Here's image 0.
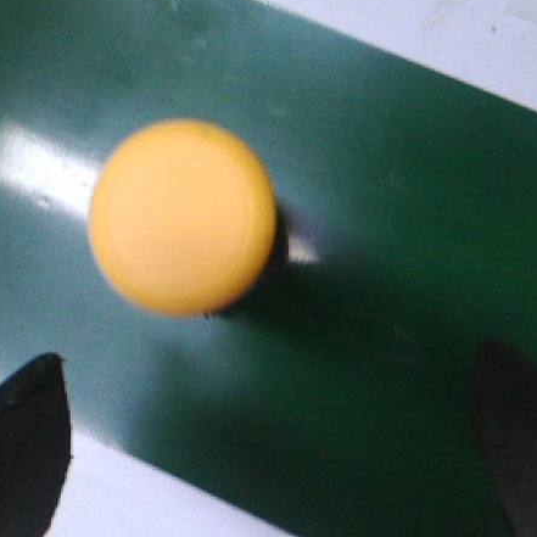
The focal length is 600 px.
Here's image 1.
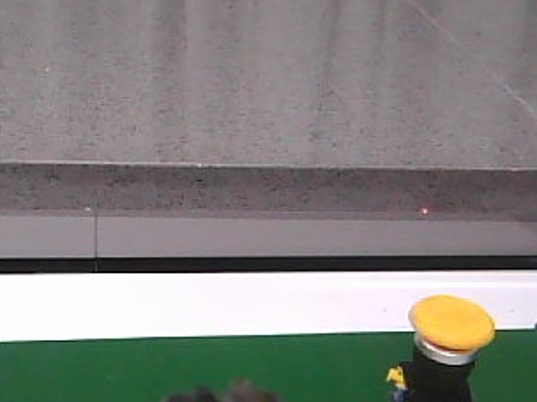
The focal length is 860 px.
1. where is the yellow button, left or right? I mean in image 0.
left
